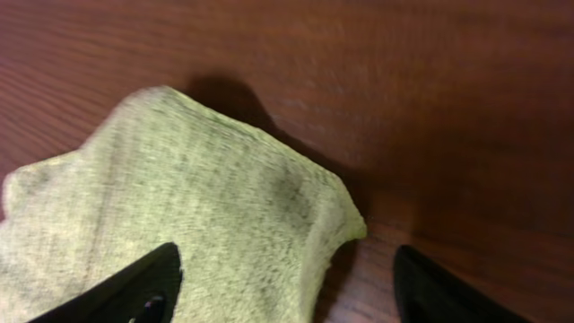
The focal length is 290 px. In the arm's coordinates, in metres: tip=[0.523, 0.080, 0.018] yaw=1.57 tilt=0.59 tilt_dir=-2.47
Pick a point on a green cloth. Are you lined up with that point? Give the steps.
Green cloth: pixel (178, 176)
Spot straight below the gripper: (305, 249)
Offset right in the image ≈ -0.068 m
Offset up in the image ≈ 0.028 m
Image right, in the arm's axes = (cos(yaw), sin(yaw)) = (cos(1.57), sin(1.57)) = (0.001, 1.000)
Image up, in the arm's axes = (-sin(yaw), cos(yaw)) = (-1.000, 0.001)
Move = offset right × image right + offset up × image up = -0.068 × (0.001, 1.000) + 0.028 × (-1.000, 0.001) = (-0.028, -0.068) m
New position = tip + move = (0.523, 0.080) + (-0.028, -0.068) = (0.495, 0.012) m
Length of the move = √((-0.028)² + (-0.068)²) = 0.074 m
Lined up (within 0.02 m)? 0.074 ≥ 0.02, so no
